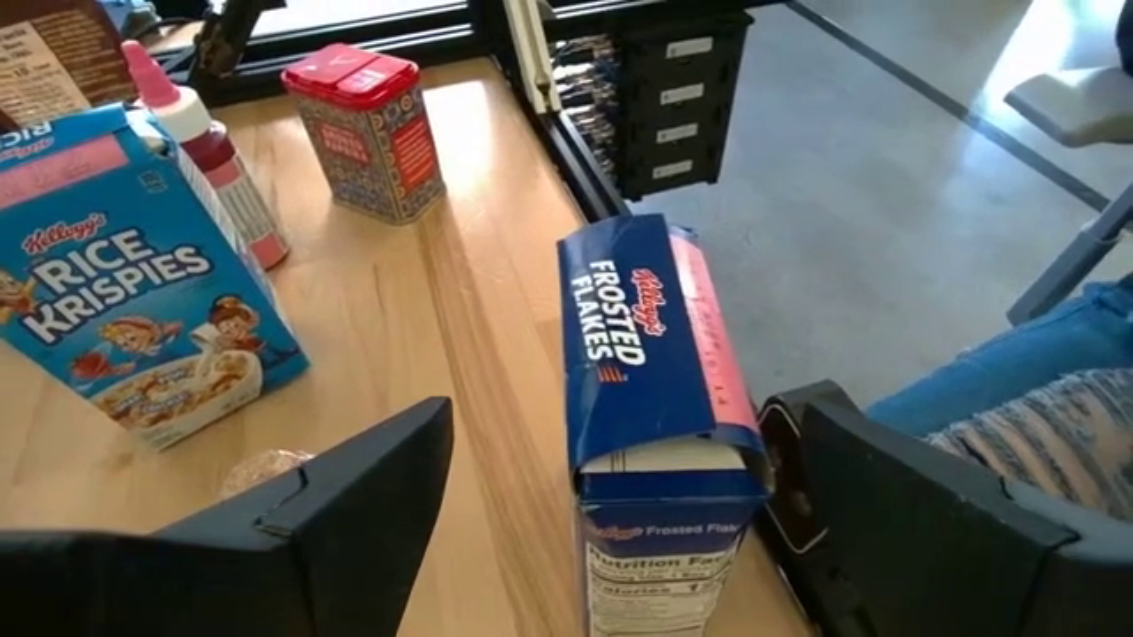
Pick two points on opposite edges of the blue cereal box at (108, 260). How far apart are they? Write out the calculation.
Physical span ≈ 13.1 cm
Opposite edges: (37, 127), (198, 429)
Span in the image = sqrt((198 - 37)^2 + (429 - 127)^2) = 342 px
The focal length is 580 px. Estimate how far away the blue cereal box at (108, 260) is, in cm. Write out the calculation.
Distance = focal length * physical span / span in the image = 580 * 13.1 / 342 = 22.2 cm
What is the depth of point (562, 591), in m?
0.210
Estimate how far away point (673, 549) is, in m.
0.116
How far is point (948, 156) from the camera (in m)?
1.769
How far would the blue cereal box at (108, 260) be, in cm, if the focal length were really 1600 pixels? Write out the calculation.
Distance = focal length * physical span / span in the image = 1600 * 13.1 / 342 = 61.3 cm
